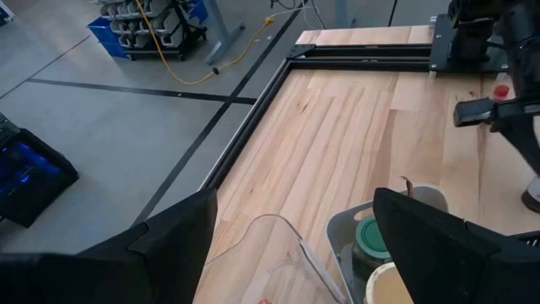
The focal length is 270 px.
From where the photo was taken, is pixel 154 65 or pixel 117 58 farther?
pixel 117 58

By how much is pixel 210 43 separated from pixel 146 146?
1.486 m

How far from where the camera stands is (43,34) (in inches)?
179.70

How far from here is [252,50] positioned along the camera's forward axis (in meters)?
2.630

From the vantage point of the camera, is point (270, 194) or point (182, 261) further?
point (270, 194)

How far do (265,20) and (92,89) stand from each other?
2048 mm

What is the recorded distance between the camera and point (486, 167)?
1.269ft

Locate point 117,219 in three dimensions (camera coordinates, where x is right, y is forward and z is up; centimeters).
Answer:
(-94.9, 166.5, -39.7)

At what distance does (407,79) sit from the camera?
0.547m

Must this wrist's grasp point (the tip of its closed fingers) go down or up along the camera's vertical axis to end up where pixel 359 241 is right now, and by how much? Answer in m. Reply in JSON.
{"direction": "down", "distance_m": 0.064}

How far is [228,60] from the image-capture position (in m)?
2.617

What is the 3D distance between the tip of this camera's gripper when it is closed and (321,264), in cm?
28.5

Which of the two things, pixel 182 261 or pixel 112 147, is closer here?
pixel 182 261

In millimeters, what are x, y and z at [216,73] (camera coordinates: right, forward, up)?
(-515, 2516, 742)

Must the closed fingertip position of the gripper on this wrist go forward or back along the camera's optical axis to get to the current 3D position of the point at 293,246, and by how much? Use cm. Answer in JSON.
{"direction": "forward", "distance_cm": 28.1}

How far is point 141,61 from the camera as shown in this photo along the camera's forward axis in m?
3.137

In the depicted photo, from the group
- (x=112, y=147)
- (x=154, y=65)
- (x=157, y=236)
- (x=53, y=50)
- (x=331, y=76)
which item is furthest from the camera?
(x=53, y=50)

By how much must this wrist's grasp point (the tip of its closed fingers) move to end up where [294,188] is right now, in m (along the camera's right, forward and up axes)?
(0.027, 0.343, -0.038)

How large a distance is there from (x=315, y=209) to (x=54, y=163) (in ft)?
7.199

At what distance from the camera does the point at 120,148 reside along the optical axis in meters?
2.145

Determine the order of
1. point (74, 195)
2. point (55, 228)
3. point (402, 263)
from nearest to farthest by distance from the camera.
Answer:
point (402, 263), point (55, 228), point (74, 195)

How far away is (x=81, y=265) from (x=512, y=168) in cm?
49.4

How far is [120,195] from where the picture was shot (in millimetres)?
1796

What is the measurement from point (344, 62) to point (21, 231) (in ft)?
7.581

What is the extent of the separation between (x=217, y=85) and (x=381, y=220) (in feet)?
7.949

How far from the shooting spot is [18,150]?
1736 millimetres

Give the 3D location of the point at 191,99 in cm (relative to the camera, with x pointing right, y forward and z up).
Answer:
(-69.7, 234.5, 47.4)
